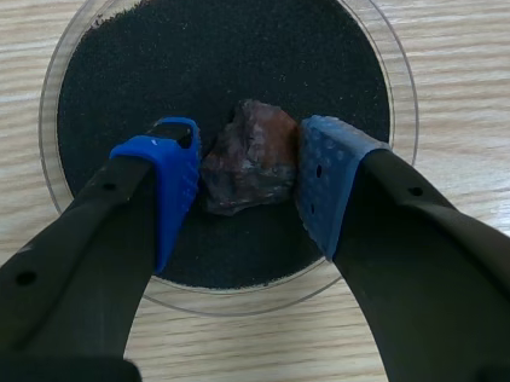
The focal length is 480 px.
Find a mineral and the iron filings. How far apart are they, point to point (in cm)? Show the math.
Mineral: pixel (248, 172), depth ≈ 13.5 cm
Iron filings: pixel (213, 57), depth ≈ 12.2 cm
Gap in the image plane ≈ 3.2 cm
Depth gap = 13.5 − 12.2 = 1.3 cm
Total distance = √(gap in the image plane² + depth gap²) = √(3.2² + 1.3²) = 3.5 cm
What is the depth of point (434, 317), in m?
0.09
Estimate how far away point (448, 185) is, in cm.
13.1
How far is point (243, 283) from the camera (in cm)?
12.8
